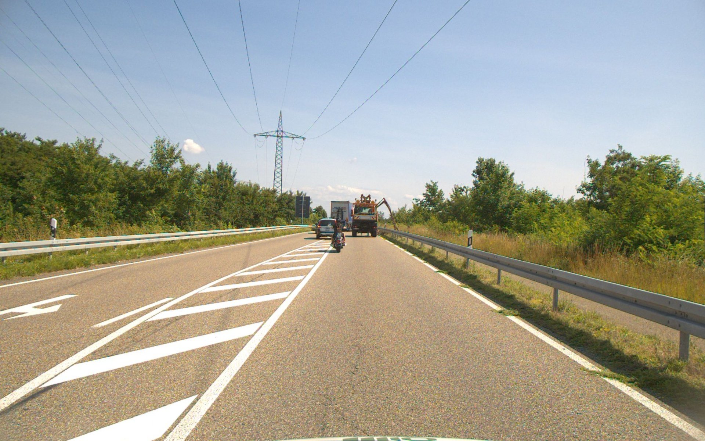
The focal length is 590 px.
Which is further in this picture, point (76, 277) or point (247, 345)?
point (76, 277)

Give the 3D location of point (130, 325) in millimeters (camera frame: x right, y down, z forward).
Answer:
(-3192, 1452, 8309)

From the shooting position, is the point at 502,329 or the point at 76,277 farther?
the point at 76,277

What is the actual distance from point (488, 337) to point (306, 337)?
2398 mm

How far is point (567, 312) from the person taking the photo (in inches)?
390

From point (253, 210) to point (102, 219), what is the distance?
150 feet

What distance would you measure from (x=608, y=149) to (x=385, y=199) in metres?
27.8

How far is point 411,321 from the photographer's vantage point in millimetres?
9029

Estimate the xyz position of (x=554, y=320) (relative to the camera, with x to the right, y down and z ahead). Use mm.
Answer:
(2956, 1482, 8943)

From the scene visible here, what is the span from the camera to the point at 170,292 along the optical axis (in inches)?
471

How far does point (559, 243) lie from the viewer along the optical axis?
2108 cm

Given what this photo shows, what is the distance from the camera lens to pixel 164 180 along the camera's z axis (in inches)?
1486

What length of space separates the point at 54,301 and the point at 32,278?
4.30 meters

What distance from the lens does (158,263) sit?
62.1 feet

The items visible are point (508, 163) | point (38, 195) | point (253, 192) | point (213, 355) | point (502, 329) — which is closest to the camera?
point (213, 355)

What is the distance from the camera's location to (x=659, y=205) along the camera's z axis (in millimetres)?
19402

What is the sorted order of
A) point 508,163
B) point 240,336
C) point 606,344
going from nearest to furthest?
point 606,344, point 240,336, point 508,163

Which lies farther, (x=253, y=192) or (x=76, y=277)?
(x=253, y=192)

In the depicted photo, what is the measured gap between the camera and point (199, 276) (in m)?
15.1

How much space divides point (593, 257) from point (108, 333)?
43.6ft

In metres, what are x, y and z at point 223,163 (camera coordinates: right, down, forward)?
(-14.94, -5.59, 65.42)

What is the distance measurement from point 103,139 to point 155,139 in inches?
246

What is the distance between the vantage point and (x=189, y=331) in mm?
7943
